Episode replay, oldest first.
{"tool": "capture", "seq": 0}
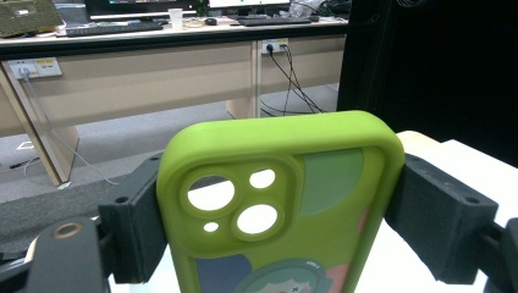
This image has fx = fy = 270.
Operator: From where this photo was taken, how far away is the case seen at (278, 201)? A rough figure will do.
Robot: 82mm
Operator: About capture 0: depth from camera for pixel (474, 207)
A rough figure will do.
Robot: 65mm
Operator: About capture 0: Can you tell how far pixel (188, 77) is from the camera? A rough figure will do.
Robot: 1552mm
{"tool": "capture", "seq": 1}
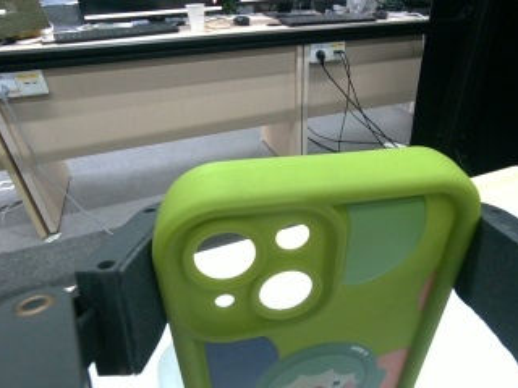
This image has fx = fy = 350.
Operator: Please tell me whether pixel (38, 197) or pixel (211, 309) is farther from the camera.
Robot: pixel (38, 197)
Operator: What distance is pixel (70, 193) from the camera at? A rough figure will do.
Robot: 1926mm
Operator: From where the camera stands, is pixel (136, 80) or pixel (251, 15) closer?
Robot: pixel (136, 80)
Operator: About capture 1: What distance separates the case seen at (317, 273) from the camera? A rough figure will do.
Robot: 83mm
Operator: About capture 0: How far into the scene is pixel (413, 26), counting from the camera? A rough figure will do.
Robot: 1192mm
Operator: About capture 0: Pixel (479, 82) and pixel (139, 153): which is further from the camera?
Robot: pixel (139, 153)
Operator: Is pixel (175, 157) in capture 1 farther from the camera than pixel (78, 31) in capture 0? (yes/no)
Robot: yes
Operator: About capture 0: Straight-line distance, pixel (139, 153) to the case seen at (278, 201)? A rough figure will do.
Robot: 1888mm
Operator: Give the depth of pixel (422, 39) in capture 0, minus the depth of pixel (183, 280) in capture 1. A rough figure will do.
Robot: 1095mm
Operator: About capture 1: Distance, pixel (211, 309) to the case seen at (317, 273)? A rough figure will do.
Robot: 27mm
